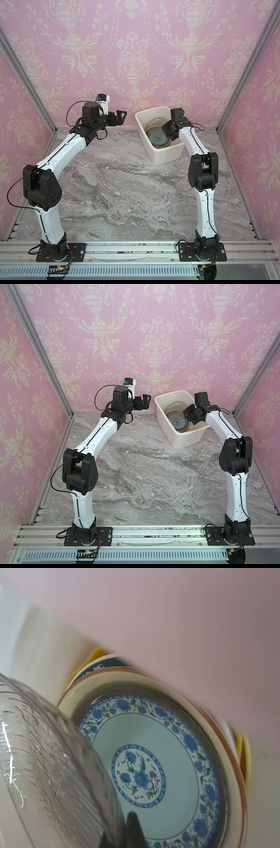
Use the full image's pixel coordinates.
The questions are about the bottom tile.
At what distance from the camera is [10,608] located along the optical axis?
14.0 cm

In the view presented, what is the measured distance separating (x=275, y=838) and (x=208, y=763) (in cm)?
10.1

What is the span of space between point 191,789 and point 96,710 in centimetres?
9.8

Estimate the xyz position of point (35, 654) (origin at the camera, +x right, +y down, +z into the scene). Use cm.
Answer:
(-9.8, -4.6, 17.8)

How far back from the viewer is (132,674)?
5.72 inches

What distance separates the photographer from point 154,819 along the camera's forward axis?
6.87 inches

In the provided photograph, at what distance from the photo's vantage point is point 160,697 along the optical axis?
14.1cm

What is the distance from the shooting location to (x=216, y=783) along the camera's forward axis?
135 mm

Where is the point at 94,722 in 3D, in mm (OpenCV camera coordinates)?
(-44, 13, 185)

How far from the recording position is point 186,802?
6.18 inches

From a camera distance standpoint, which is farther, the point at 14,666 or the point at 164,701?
the point at 14,666

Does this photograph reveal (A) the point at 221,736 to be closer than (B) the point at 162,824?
Yes

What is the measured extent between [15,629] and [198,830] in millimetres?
203

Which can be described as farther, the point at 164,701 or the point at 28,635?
the point at 28,635

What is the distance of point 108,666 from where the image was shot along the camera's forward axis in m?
0.176

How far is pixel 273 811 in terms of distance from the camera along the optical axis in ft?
0.569

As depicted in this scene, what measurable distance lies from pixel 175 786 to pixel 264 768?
0.246 ft
